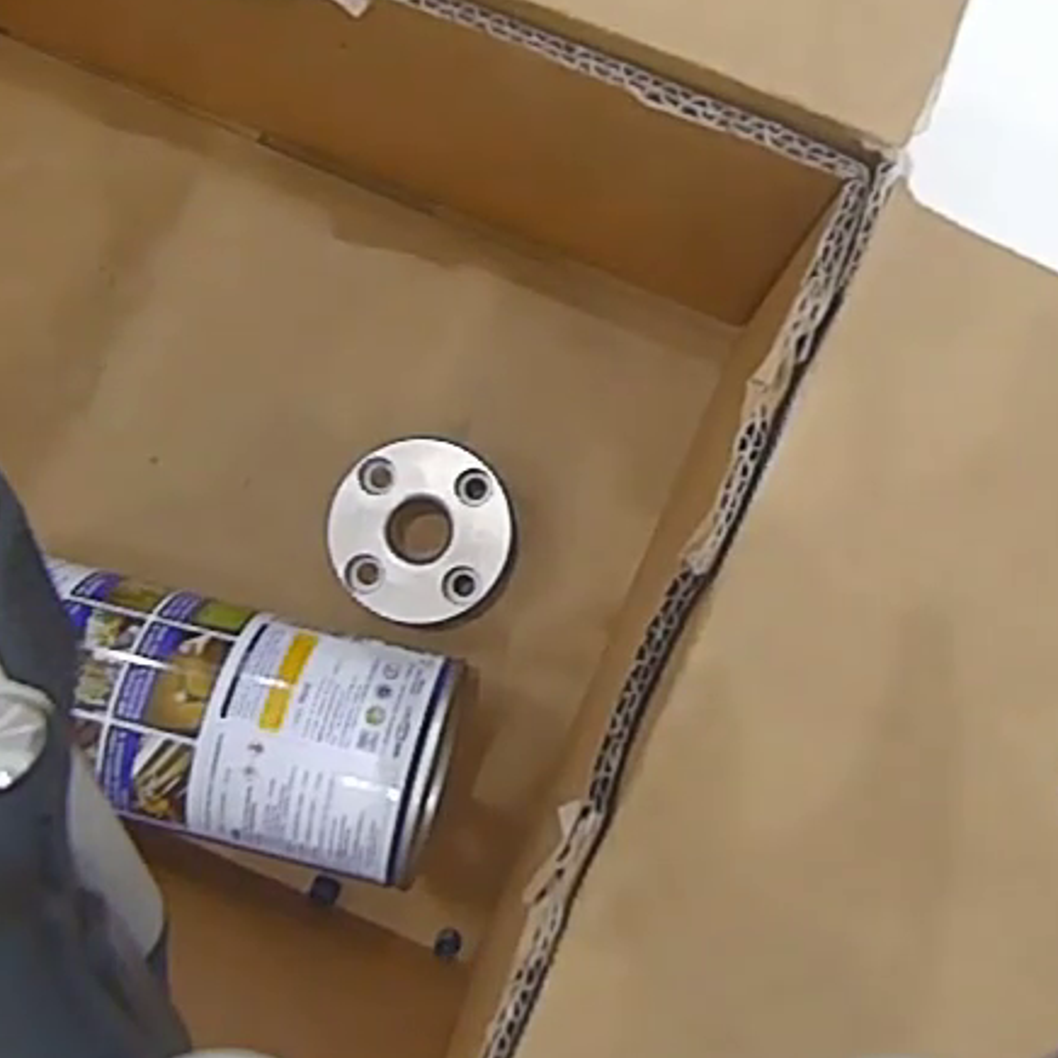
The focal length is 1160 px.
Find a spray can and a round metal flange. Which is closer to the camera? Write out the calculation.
Spray can: at (243, 729), depth ~ 30.4 cm
Round metal flange: at (416, 525), depth ~ 36.4 cm
Comparison: 30.4 < 36.4
Answer: spray can
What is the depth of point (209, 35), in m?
0.315
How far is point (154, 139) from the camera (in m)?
0.394
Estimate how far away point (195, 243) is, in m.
0.390
